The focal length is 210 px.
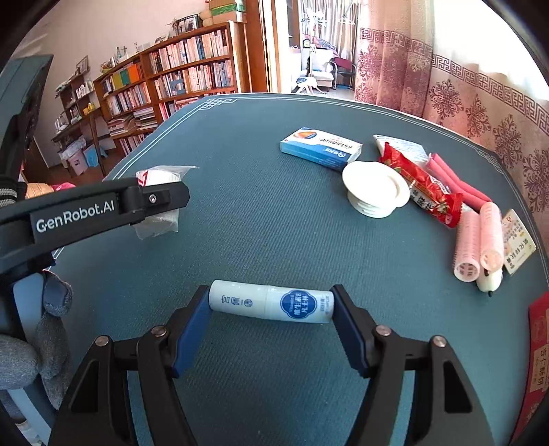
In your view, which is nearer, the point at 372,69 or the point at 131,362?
the point at 131,362

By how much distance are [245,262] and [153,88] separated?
1.928 metres

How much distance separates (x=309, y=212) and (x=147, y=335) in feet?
0.509

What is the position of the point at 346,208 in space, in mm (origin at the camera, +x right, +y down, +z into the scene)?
(69, -24, 183)

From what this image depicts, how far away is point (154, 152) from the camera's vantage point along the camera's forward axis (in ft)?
0.945

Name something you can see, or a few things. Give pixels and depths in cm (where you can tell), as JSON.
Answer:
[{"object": "white lid", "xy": [376, 192], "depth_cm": 16.5}, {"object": "small card", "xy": [518, 240]}, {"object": "red snack packet", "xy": [422, 185], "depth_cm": 16.6}, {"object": "blue label", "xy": [299, 304], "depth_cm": 10.0}]

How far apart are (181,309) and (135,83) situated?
210.2 centimetres

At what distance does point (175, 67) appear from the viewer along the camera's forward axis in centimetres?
109.5

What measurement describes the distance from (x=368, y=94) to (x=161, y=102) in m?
1.619

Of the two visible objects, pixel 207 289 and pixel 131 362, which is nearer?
pixel 131 362

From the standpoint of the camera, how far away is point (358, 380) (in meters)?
0.097

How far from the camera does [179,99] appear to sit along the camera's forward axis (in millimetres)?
1329

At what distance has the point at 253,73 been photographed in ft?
3.992

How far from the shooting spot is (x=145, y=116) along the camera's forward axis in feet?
4.790

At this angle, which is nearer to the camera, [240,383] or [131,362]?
[131,362]

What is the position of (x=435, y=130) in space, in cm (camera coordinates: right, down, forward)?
(34.3, -21.7, 29.7)

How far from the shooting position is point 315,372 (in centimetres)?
10.5

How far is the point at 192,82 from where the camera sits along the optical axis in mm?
1208
